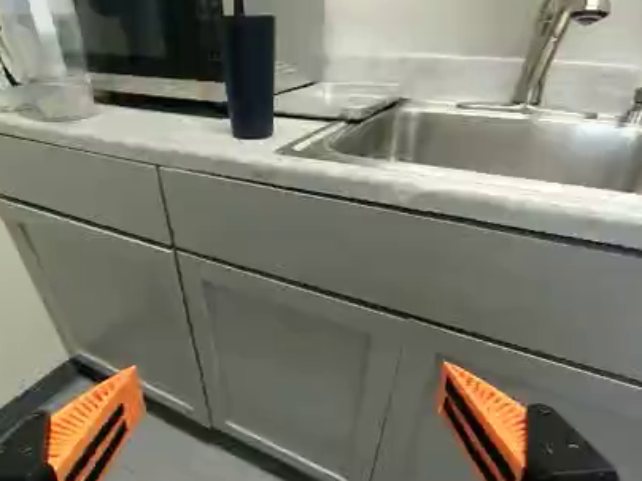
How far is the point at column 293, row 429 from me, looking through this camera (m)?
Around 0.815 m.
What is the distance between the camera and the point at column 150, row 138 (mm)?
About 648 mm from the camera.
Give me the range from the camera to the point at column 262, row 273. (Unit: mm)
Maybe 649 mm.
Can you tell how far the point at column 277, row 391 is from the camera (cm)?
It's 76.2 cm away.
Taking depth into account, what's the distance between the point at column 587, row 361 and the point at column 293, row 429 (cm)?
Close to 58.7 cm.
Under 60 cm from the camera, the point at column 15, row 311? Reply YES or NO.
NO
